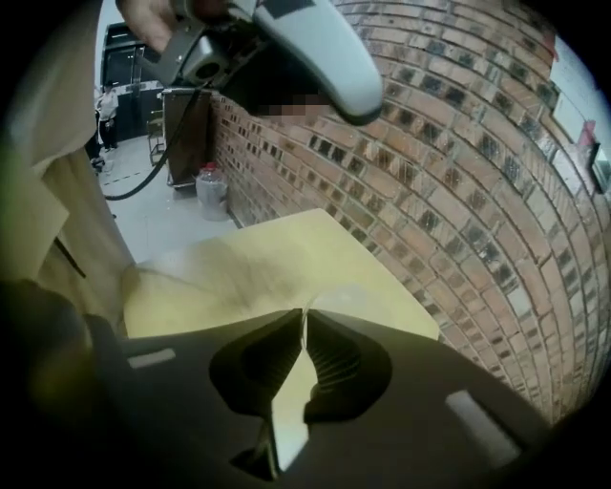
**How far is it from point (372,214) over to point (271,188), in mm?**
540

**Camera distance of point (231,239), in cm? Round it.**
32

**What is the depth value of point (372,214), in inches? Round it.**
16

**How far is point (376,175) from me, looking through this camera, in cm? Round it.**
37

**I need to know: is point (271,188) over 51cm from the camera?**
yes

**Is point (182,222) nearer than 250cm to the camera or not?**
yes

